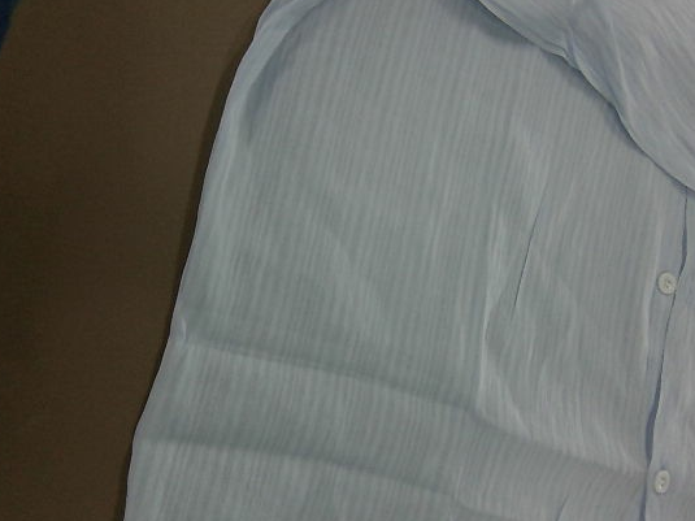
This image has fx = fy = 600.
(1) Need depth of point (409,209) from the camera. A rough figure will do.
Solution: 0.30 metres.
(2) Need depth of point (4,378) from the camera. A rough figure will do.
Solution: 0.25 metres.
(3) Need depth of point (334,261) from the camera. A rough figure will do.
Solution: 0.29 metres.
(4) Need depth of point (350,281) from the camera. A rough figure will do.
Solution: 0.29 metres.
(5) Need depth of point (515,74) from the camera. A rough figure will do.
Solution: 0.33 metres.
